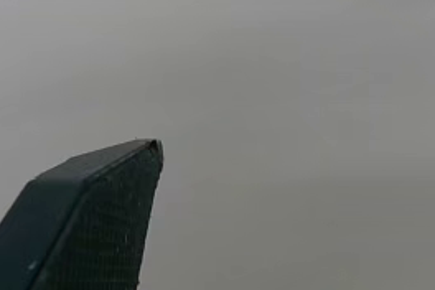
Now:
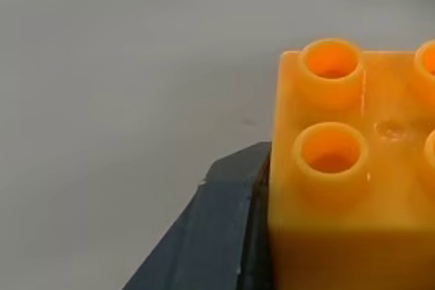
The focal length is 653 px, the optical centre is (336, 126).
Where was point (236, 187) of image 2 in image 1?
on the gripper
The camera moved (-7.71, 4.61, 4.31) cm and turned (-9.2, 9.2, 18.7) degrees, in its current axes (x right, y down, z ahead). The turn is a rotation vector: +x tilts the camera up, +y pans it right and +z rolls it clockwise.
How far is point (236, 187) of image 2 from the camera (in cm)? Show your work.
Match in image 1: it moves with the camera, so can't triangulate
Depth: about 7.8 cm
